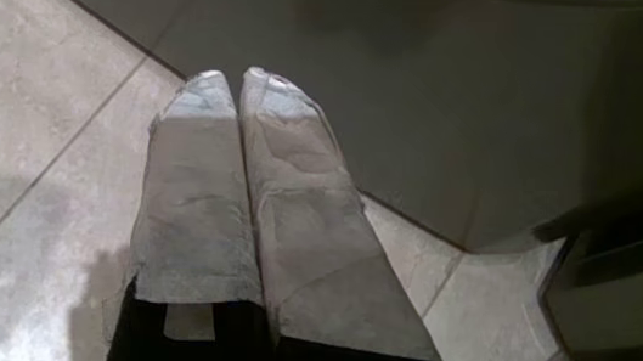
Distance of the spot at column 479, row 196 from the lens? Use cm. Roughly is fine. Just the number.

61

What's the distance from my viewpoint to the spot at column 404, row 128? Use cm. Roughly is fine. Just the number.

58

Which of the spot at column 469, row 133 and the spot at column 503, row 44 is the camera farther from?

spot at column 469, row 133

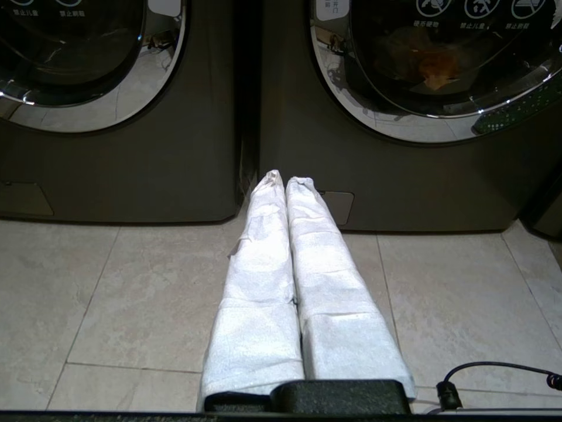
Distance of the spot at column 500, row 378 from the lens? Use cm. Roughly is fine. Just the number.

76

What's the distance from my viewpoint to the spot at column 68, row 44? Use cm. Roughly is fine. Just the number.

64

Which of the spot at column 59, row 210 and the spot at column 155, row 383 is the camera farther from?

spot at column 59, row 210

